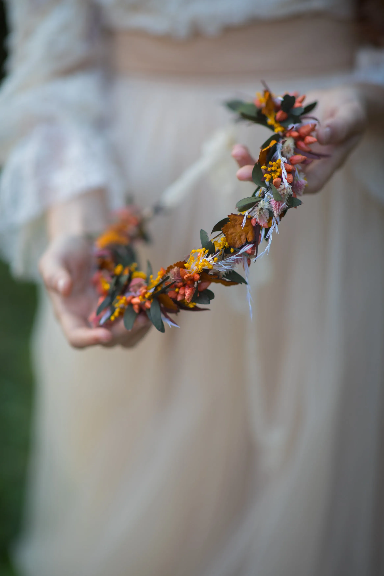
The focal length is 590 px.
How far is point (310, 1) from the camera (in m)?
0.840
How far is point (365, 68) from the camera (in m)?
0.853
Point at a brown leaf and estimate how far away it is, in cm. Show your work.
Pixel: (216, 279)
Edges: (200, 276), (235, 284)
Apparent size = sqrt((235 - 200)**2 + (284 - 276)**2) = 36 px
Real size ~ 3.6 cm
Distance = focal length * real size / apparent size = 590 * 3.6 / 36 = 59.0 cm
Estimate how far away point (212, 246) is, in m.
0.566
